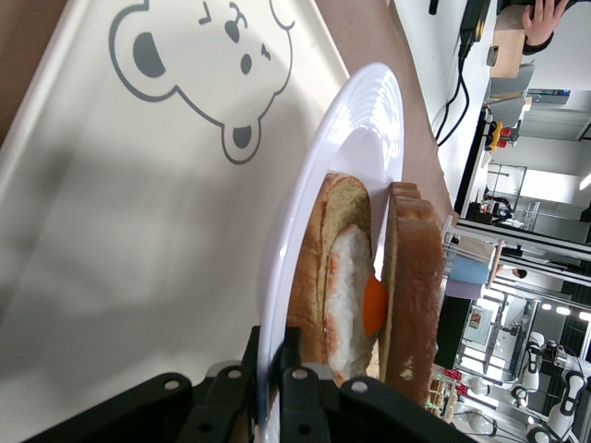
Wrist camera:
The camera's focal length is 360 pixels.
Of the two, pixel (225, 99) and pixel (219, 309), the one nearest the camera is pixel (225, 99).
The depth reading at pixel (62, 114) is 0.125 meters.
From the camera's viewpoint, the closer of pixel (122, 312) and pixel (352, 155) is pixel (122, 312).
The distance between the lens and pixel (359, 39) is 0.319 meters.
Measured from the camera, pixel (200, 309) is 0.212 meters away.
